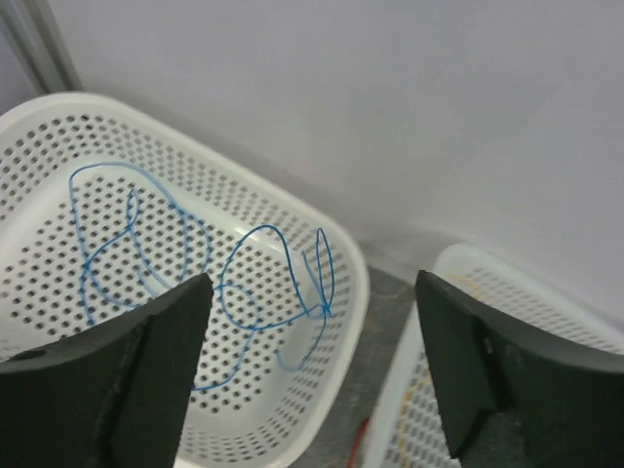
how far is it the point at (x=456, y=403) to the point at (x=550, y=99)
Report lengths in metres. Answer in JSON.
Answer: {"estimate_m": 0.207}
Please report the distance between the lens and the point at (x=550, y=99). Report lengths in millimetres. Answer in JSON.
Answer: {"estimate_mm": 231}
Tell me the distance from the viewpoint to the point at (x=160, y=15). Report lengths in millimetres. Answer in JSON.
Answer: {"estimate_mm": 277}
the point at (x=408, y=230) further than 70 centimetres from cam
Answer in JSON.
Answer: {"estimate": false}
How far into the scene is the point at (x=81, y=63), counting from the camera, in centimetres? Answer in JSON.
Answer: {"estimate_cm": 36.2}
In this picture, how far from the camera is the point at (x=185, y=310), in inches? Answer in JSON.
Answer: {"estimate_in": 4.7}
